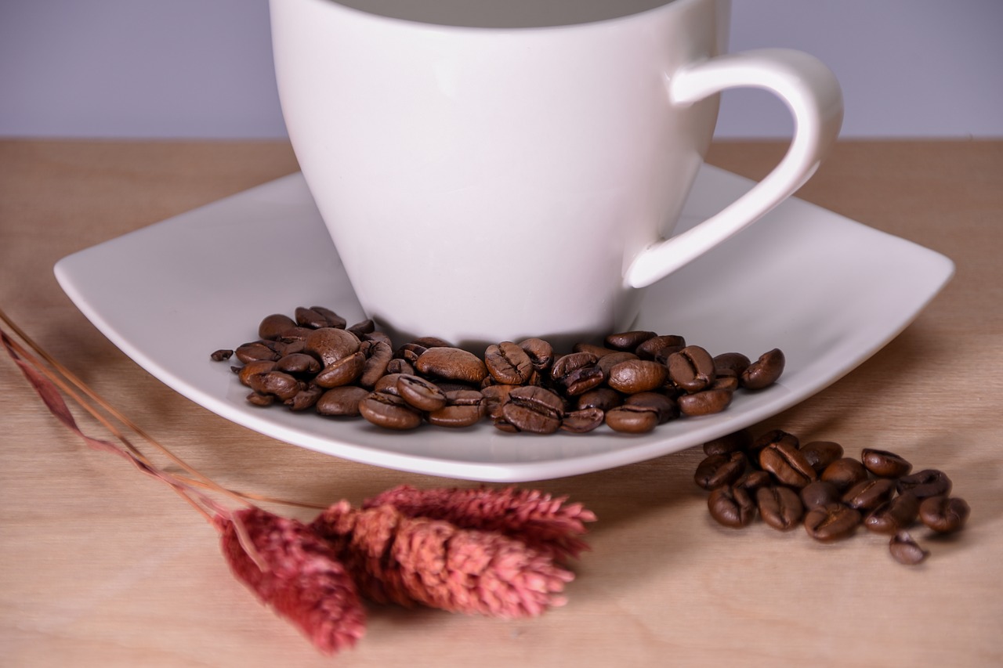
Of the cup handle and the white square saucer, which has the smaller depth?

the cup handle

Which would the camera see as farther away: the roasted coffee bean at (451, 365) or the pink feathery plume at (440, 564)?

the roasted coffee bean

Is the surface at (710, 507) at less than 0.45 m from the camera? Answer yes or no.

yes

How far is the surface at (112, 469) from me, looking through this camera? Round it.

0.29 m

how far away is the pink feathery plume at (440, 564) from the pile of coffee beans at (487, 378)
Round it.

0.05 m

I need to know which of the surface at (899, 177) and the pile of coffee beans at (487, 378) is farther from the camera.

the surface at (899, 177)

